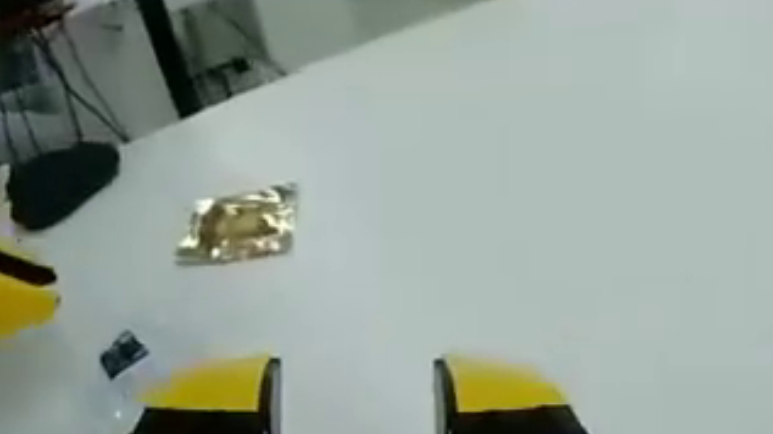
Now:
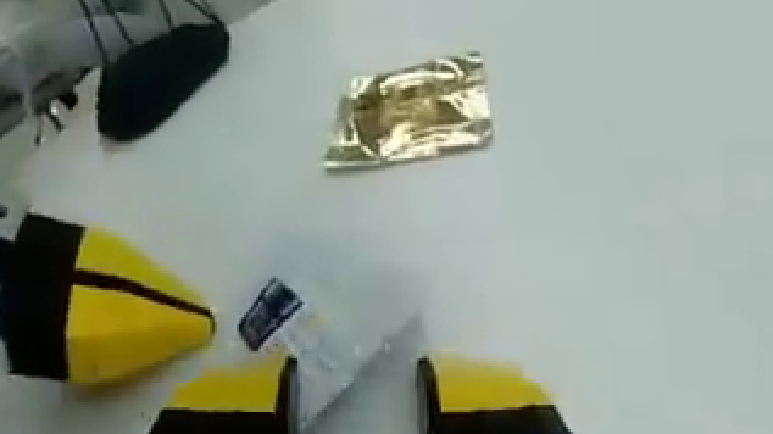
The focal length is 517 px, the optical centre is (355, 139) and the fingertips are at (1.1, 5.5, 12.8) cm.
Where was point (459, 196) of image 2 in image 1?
[261, 285]
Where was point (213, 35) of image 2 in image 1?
[106, 153]
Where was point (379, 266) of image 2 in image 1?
[204, 335]
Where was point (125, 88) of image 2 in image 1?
[31, 188]
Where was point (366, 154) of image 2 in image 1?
[202, 254]
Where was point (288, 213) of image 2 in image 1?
[144, 293]
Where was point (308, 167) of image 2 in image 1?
[163, 260]
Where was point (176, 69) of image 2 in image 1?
[75, 178]
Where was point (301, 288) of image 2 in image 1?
[147, 342]
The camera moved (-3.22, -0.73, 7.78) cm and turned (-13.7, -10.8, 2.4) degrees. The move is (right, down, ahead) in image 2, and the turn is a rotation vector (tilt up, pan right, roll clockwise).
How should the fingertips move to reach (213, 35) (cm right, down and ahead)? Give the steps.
Same point in image 1: (106, 153)
Lens distortion: too large to triangulate
Depth ≈ 32.2 cm
Right of the camera ≈ -9.3 cm
Down from the camera ≈ -6.8 cm
Offset = (right, down, depth) - fingertips = (-9.3, -6.8, 32.2) - (1.1, 5.5, 12.8) = (-10.4, -12.3, 19.4) cm
Would the fingertips close on that exact spot? no
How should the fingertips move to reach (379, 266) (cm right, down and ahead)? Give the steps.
Same point in image 1: (204, 335)
Lens distortion: too large to triangulate
Depth ≈ 16.0 cm
Right of the camera = (x - centre x) * depth / focal length = (379 - 355) * 16.0 / 517 = 0.7 cm
Down from the camera = (y - centre y) * depth / focal length = (266 - 139) * 16.0 / 517 = 3.9 cm
Offset = (right, down, depth) - fingertips = (0.7, 3.9, 16.0) - (1.1, 5.5, 12.8) = (-0.4, -1.6, 3.2) cm
Would the fingertips close on that exact spot? no
